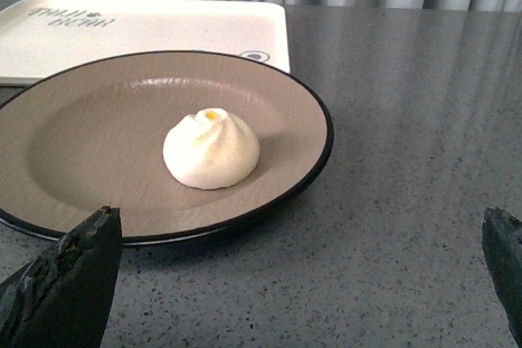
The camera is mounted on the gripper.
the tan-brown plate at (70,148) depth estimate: 12 inches
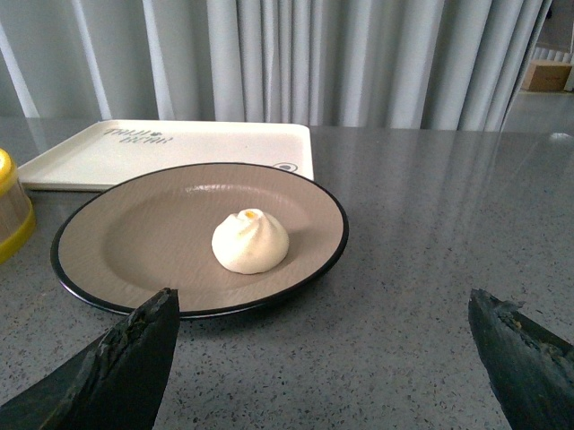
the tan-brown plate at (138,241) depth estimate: 12 inches
